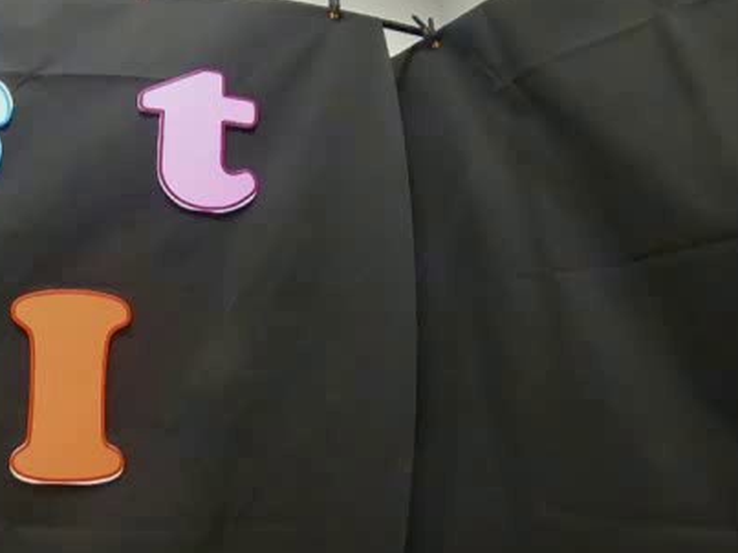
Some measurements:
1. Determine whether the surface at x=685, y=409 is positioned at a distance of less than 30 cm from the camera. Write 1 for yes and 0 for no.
0
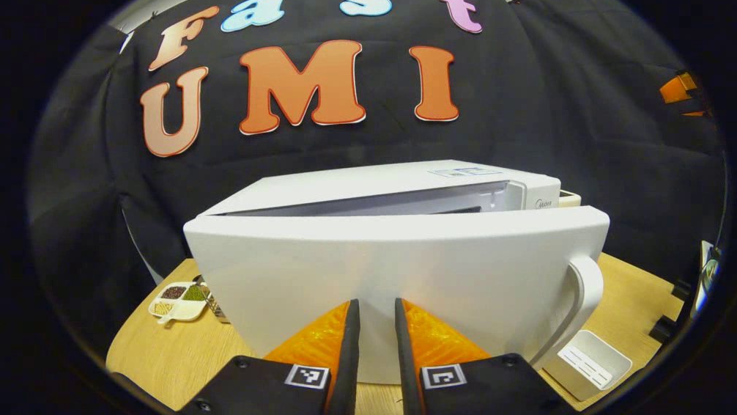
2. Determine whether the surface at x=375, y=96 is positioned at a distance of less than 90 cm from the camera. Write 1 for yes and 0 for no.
1
